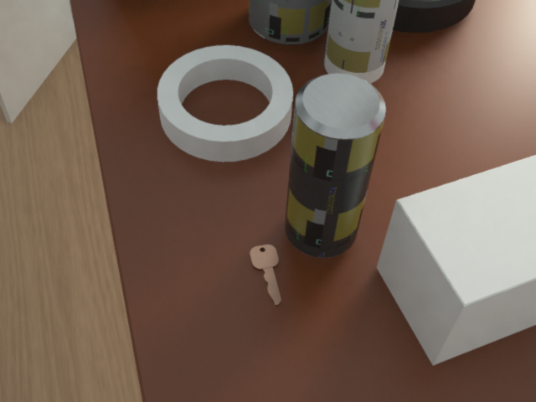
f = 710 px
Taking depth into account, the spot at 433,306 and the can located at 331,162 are 11 centimetres apart.
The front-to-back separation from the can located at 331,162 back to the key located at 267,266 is 8 centimetres.
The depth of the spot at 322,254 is 49 centimetres.
